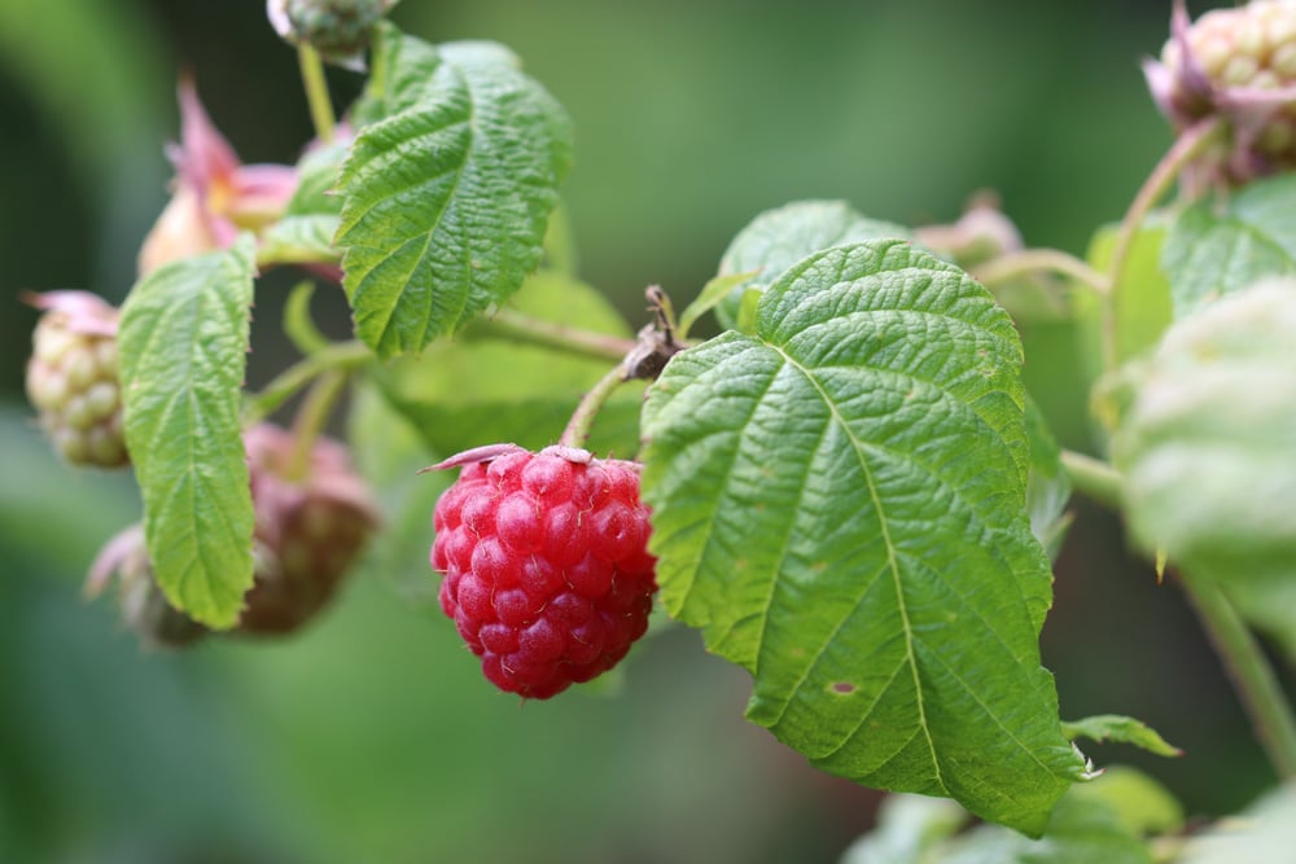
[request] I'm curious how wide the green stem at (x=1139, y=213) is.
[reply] I'd put it at 0.002m.
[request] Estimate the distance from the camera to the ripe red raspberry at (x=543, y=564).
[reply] That's 0.172m.
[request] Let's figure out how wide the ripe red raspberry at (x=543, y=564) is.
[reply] I'd say 0.020m.
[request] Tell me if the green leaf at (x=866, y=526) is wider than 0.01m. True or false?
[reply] True.
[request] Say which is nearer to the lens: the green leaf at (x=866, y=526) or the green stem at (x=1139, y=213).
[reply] The green leaf is in front.
